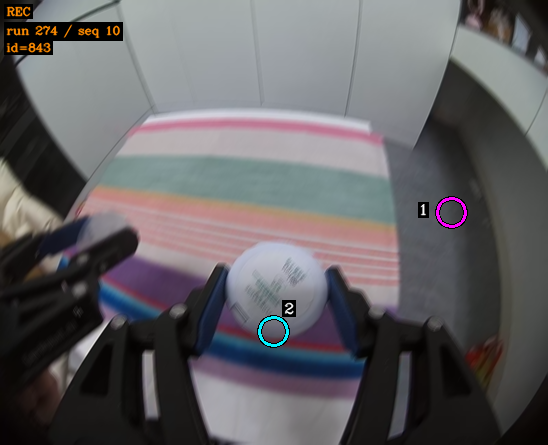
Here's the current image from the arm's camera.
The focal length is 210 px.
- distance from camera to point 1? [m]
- 0.761 m
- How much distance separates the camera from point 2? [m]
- 0.096 m
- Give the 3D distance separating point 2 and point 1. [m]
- 1.097 m
